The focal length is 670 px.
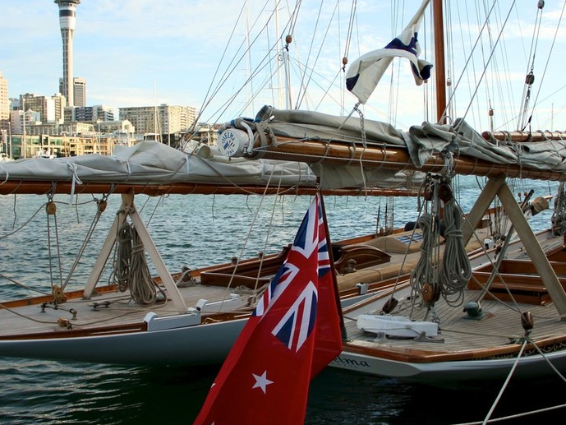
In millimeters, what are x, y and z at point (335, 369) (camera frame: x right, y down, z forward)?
(871, 2596, 11071)

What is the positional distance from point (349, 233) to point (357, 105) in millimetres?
26558

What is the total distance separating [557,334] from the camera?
8065mm

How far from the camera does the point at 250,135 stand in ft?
20.4

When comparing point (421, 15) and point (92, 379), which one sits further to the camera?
point (92, 379)

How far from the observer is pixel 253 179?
12.1 meters

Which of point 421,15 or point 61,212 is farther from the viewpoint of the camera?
point 61,212

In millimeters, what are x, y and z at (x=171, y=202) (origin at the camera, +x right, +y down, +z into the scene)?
(-10111, -896, 60604)

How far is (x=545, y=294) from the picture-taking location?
995cm

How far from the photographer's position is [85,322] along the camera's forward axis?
405 inches

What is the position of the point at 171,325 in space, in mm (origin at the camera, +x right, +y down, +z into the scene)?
(-1662, 1675, 9979)

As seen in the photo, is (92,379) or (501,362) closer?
(501,362)

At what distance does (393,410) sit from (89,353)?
4.48 metres

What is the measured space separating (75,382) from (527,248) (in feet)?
25.6

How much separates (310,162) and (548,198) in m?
16.1

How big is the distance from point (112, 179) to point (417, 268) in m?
4.82

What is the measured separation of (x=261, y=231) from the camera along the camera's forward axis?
3606 cm

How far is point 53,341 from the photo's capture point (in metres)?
9.36

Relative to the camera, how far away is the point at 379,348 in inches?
303

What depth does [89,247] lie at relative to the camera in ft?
99.1

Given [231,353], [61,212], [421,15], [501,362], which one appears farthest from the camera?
[61,212]

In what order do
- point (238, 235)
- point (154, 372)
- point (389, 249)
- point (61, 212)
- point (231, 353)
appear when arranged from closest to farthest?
point (231, 353)
point (154, 372)
point (389, 249)
point (238, 235)
point (61, 212)

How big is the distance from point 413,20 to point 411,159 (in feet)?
7.84
